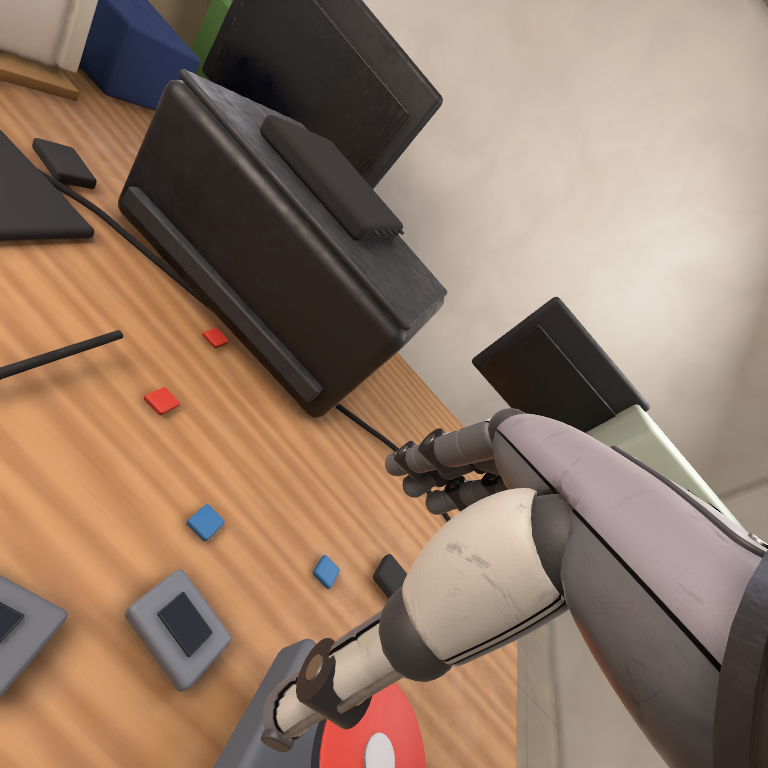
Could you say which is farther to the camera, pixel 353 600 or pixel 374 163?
pixel 374 163

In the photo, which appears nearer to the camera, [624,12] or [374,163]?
[374,163]

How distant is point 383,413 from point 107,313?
75.9 centimetres

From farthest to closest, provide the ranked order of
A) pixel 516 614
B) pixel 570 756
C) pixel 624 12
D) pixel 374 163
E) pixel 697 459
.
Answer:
pixel 697 459 → pixel 570 756 → pixel 624 12 → pixel 374 163 → pixel 516 614

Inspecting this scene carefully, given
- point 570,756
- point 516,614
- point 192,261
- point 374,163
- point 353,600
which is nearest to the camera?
point 516,614

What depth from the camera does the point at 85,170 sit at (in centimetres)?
88.0

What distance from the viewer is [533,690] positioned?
2.057m

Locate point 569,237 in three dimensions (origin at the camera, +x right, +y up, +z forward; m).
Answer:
(1.044, 0.825, 2.126)

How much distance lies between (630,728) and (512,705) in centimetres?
154.5

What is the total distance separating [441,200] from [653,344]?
1.498m

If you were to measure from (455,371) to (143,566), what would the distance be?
2.282 meters

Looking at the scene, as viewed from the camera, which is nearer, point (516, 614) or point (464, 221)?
point (516, 614)

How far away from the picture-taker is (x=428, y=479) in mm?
177

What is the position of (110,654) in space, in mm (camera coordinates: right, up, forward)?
(-339, -335, 468)

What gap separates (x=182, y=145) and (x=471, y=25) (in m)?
1.954

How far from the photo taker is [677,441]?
2341mm

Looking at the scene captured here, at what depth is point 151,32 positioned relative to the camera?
1.136 meters

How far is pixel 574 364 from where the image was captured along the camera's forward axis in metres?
1.583

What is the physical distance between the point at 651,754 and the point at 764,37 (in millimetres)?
3164

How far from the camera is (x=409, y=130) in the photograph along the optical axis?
4.560 ft

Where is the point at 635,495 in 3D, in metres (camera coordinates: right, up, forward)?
(0.044, -0.019, 0.066)

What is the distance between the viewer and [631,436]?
1.420 m

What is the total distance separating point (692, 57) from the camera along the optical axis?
171.8 cm
